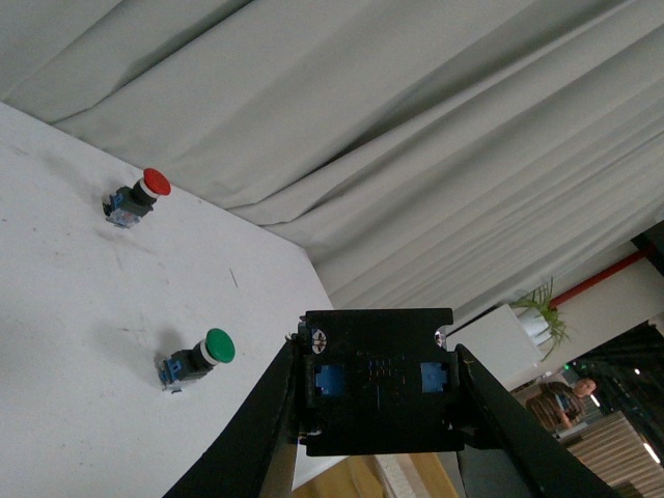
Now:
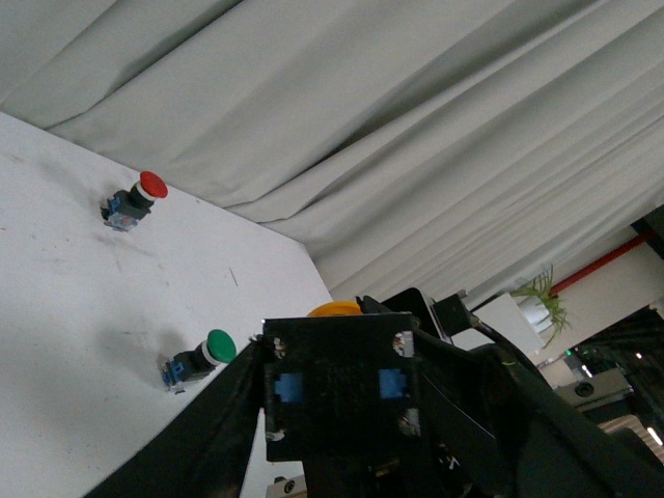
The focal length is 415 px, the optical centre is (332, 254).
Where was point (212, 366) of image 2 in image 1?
[210, 366]
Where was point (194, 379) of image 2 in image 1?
[191, 378]
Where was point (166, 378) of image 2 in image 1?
[163, 376]
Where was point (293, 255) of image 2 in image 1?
[293, 259]
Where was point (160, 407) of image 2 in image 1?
[156, 405]
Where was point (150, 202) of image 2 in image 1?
[153, 200]
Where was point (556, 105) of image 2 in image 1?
[560, 116]
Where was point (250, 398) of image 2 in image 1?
on the gripper
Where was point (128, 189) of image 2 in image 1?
[131, 186]
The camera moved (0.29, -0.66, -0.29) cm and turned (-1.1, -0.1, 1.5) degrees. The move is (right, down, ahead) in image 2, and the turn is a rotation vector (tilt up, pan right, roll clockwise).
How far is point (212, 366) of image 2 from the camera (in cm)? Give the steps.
Same point in image 1: (210, 366)
Lens distortion: small
Without the rotation = (210, 366) rotated by (1.1, 0.1, -1.5) degrees = (214, 361)
Parallax in y = 361 − 366 = -5 px, too small to triangulate
Estimated depth ≈ 41.9 cm
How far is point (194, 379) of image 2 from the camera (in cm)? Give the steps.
Same point in image 1: (191, 378)
Lens distortion: small
Without the rotation = (191, 378) rotated by (1.1, 0.1, -1.5) degrees = (196, 373)
Parallax in y = 373 − 379 = -6 px, too small to triangulate
Estimated depth ≈ 42.8 cm
